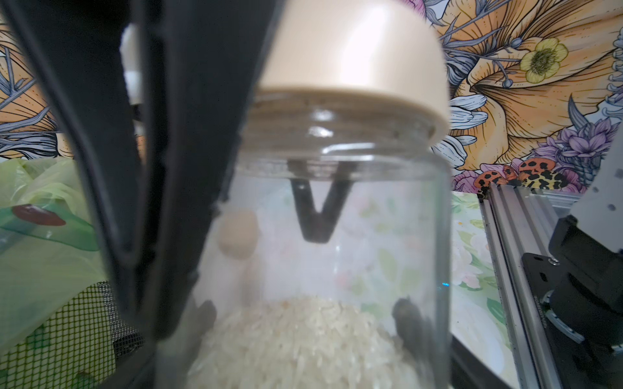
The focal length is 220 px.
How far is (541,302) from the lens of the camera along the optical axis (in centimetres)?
29.1

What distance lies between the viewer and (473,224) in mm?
425

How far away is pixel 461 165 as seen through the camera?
0.533 meters

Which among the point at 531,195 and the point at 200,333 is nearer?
the point at 200,333

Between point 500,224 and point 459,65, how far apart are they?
30.8 cm

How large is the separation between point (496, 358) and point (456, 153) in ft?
1.320

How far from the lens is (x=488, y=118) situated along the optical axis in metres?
0.465

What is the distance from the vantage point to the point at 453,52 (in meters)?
0.435

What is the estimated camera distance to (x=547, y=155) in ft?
1.460

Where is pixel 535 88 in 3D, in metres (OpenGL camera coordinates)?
(0.433, 0.175, -0.409)

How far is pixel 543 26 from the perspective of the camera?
1.211 feet

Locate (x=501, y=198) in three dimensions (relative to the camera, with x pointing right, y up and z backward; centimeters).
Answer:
(43.1, -2.2, -47.7)

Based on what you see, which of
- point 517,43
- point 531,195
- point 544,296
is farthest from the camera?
point 531,195

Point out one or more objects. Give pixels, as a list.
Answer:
- lid (350,50)
- clear glass jar (336,236)

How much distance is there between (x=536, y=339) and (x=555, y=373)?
32 millimetres

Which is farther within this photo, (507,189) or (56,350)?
(507,189)

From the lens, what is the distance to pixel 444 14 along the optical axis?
0.413 meters

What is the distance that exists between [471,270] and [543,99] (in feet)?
1.113
